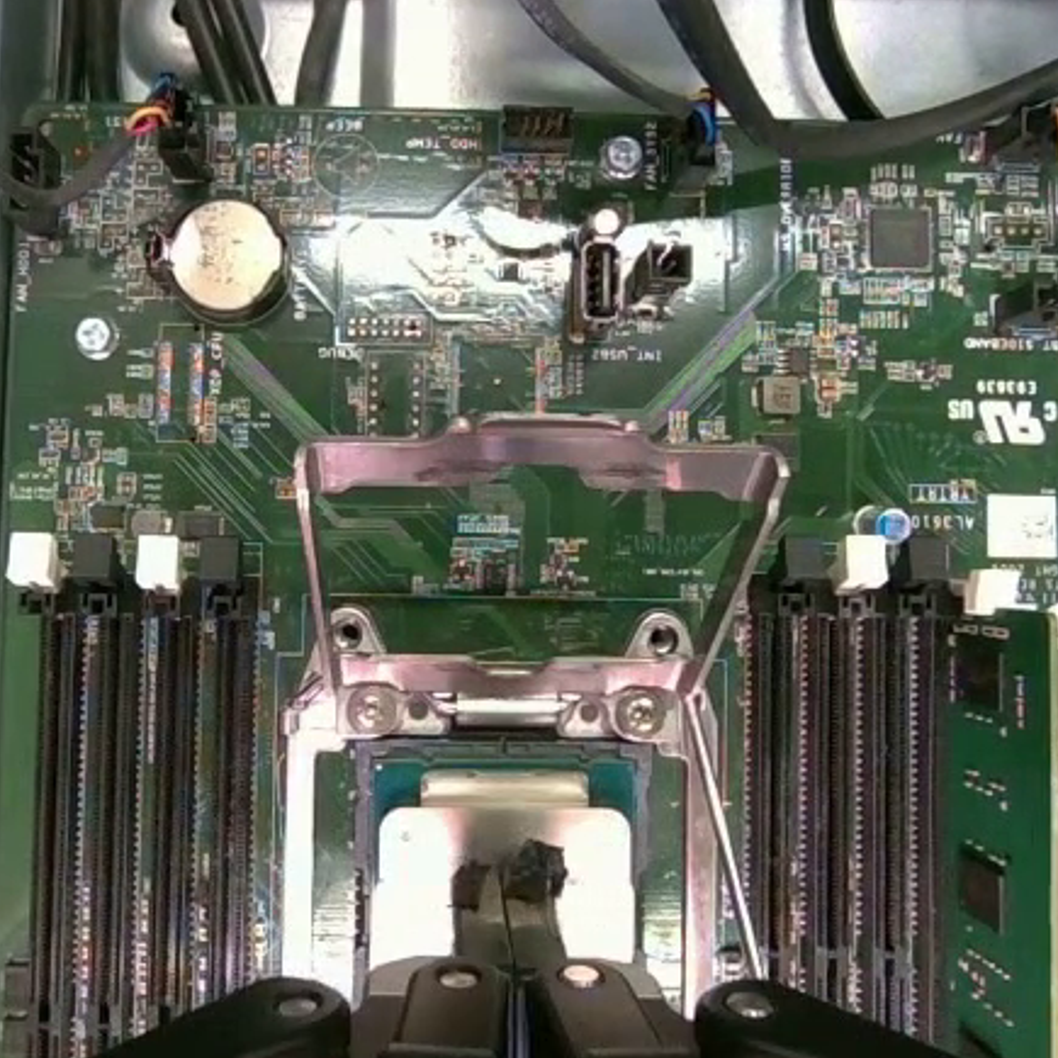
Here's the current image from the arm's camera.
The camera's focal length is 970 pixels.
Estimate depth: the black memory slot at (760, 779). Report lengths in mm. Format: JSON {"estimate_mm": 171}
